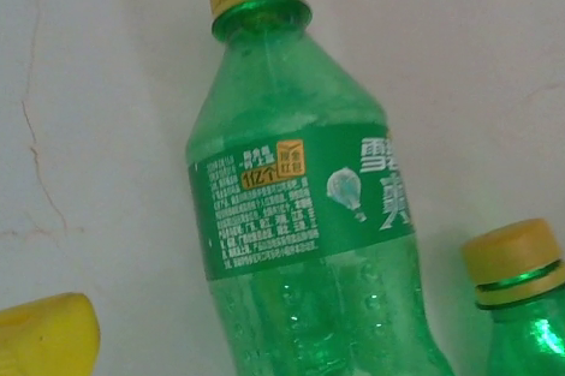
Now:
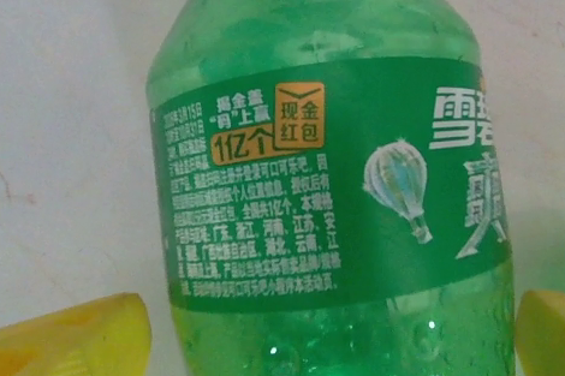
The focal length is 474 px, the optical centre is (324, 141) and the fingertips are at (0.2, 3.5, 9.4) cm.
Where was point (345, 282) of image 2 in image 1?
[322, 244]
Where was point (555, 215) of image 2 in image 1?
[455, 226]
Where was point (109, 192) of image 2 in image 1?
[140, 223]
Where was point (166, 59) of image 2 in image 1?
[199, 133]
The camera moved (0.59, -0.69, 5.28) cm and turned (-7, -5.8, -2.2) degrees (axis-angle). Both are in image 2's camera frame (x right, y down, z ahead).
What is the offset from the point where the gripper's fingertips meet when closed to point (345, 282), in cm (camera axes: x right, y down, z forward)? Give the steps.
In image 1: (322, 244)
Lens distortion: small
Corrected for the turn = (322, 244) rotated by (7, 5.8, 2.2) degrees = (367, 186)
Parallax in y = 186 - 282 = -96 px
Pixels from centre = 186 - 141 = 45 px
Depth = (focal length * move down - pixels from centre * move ahead) / parallax = (474 * (-0.69) - 45 * 5.28) / (-96) = (-327.06 - 237.6) / (-96) = -564.66 / (-96) = 5.9 cm
Right of the camera = (x - centre x) * depth / focal length = (345 - 324) * 5.9 / 474 = 0.3 cm
Down from the camera = (y - centre y) * depth / focal length = (282 - 141) * 5.9 / 474 = 1.8 cm
Offset = (right, down, depth) - fingertips = (0.3, 1.8, 5.9) - (0.2, 3.5, 9.4) = (0.1, -1.7, -3.5) cm
Between the fingers? no
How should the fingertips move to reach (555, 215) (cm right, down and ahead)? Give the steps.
In image 1: (455, 226)
Lens distortion: small
Corrected for the turn = (455, 226) rotated by (7, 5.8, 2.2) degrees = (504, 175)
Parallax in x = 504 - 555 = -51 px
Pixels from centre = 504 - 324 = 180 px
Depth = (focal length * move right - pixels from centre * move ahead) / parallax = (474 * 0.59 - 180 * 5.28) / (-51) = (279.66 - 950.4) / (-51) = -670.74 / (-51) = 13.2 cm
Right of the camera = (x - centre x) * depth / focal length = (555 - 324) * 13.2 / 474 = 6.4 cm
Down from the camera = (y - centre y) * depth / focal length = (215 - 141) * 13.2 / 474 = 2.1 cm
Offset = (right, down, depth) - fingertips = (6.4, 2.1, 13.2) - (0.2, 3.5, 9.4) = (6.2, -1.4, 3.8) cm
Between the fingers? no
